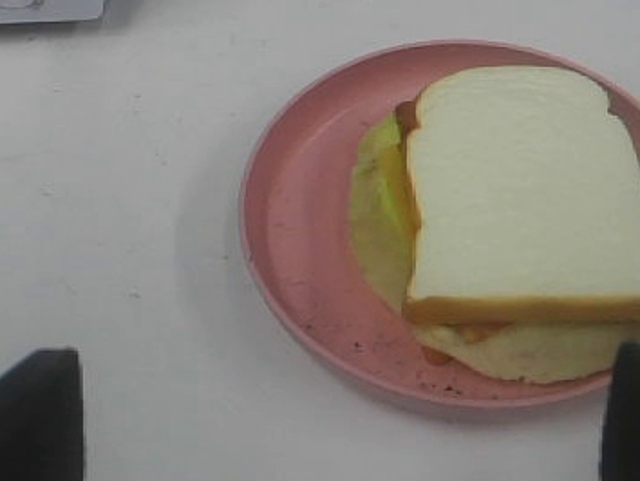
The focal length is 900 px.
From where the picture was taken, the round pink plate at column 299, row 232 is about 427 mm away.
Along the camera's viewing axis, the sandwich at column 541, row 214 is 371 mm out.
In camera coordinates, pixel column 178, row 29 has a depth of 531 mm.
Straight-line distance, the sandwich at column 541, row 214 to the round pink plate at column 299, row 232: 116 mm.
